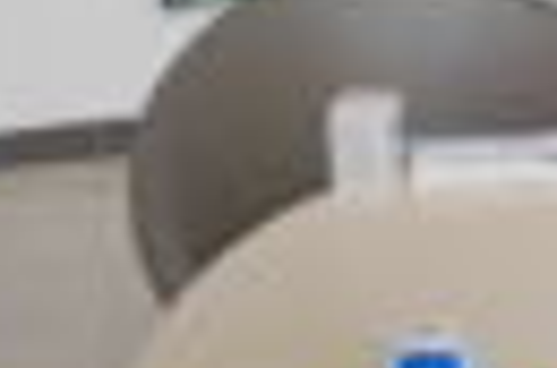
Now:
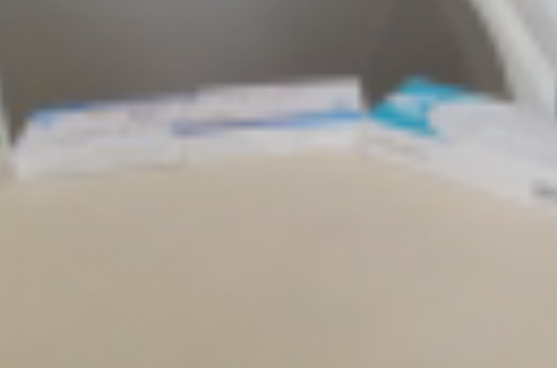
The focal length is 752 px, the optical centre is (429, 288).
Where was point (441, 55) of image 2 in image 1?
out of view
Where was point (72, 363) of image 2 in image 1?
[556, 302]
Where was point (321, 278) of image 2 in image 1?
out of view
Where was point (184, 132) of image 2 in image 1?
[553, 159]
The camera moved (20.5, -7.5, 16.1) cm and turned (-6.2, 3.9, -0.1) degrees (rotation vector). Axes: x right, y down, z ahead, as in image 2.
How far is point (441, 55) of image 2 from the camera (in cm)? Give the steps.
Same point in image 1: out of view, so can't triangulate
Depth by eye ~ 95.5 cm
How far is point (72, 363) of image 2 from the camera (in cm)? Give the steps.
Same point in image 1: (556, 302)
Lens distortion: too large to triangulate
Depth by eye ~ 30.6 cm
